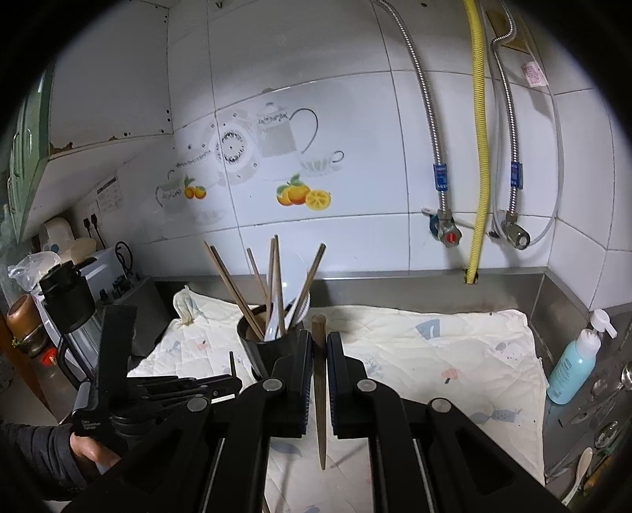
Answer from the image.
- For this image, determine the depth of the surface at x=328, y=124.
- 0.35 m.
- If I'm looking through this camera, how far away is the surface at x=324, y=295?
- 0.47 m.
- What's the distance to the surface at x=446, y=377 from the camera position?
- 0.32 m.
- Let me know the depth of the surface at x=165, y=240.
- 0.54 m.
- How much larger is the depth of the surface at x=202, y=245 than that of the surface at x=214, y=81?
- 0.19 m.
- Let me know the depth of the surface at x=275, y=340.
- 0.32 m.
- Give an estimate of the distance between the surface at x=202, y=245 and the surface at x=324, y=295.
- 0.31 m.
